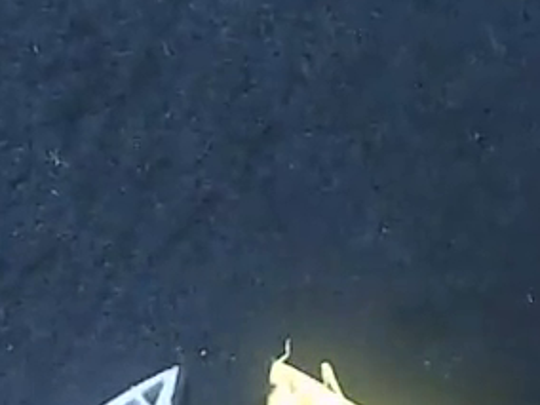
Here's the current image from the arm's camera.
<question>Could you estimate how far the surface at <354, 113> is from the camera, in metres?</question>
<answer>The depth is 0.189 m.</answer>
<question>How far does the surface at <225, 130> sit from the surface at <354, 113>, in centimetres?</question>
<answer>Close to 2.9 cm.</answer>
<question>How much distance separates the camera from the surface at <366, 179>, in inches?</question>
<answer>About 7.2 in.</answer>
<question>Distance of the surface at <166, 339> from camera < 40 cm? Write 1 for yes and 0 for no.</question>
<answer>1</answer>
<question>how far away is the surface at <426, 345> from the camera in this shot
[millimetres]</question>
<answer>It's 172 mm away.</answer>
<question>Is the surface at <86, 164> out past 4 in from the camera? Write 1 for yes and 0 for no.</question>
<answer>1</answer>
